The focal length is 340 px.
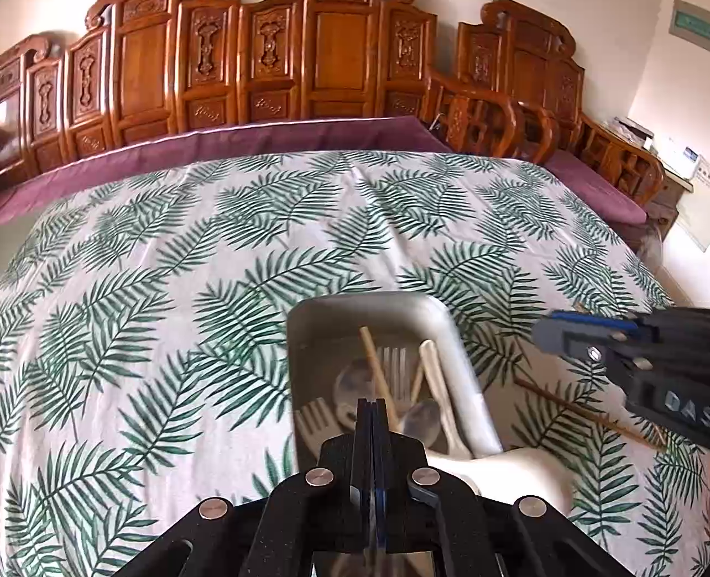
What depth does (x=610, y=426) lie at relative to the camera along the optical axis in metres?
0.24

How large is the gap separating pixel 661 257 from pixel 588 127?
2.712 feet

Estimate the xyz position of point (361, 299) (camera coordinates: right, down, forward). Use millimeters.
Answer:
(5, 9, 260)

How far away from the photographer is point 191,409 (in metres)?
0.23

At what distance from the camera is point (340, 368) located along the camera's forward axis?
0.25 m

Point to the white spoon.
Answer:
(504, 468)

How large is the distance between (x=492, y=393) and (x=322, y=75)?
116.0 centimetres

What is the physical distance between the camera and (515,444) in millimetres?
229

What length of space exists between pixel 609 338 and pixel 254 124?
117.1 cm

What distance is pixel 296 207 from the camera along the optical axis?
43.7 cm

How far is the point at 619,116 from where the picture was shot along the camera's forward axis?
1.32 m

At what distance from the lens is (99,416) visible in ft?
0.69

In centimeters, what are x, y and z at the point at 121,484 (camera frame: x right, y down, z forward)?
(-17.6, 13.7, 17.5)

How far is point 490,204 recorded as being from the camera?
50.9 cm

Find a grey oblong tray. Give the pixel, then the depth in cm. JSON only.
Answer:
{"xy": [459, 357], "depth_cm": 22.8}

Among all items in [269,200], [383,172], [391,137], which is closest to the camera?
[269,200]

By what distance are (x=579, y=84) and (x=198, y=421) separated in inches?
73.46

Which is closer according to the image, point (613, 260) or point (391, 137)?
point (613, 260)

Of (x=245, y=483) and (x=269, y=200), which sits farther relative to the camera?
(x=269, y=200)
